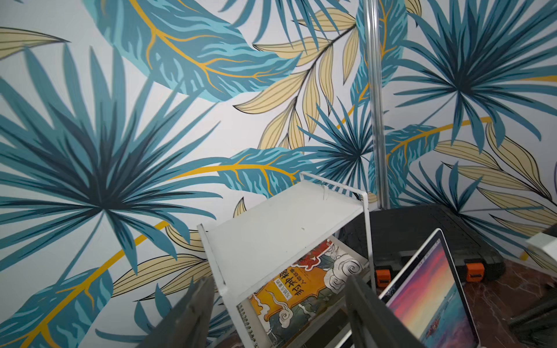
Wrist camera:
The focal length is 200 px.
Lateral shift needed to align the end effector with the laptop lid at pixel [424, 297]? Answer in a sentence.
The left/right displacement of the laptop lid at pixel [424, 297] relative to the tool tip is 21.1 centimeters to the right.
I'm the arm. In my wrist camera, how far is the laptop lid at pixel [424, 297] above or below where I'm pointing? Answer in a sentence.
The gripper's vertical error to the laptop lid at pixel [424, 297], expressed in its own frame, is 18.8 centimeters down.
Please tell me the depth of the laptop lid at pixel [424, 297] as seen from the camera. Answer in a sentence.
From the viewpoint of this photo, the laptop lid at pixel [424, 297] is 28.0 centimeters away.
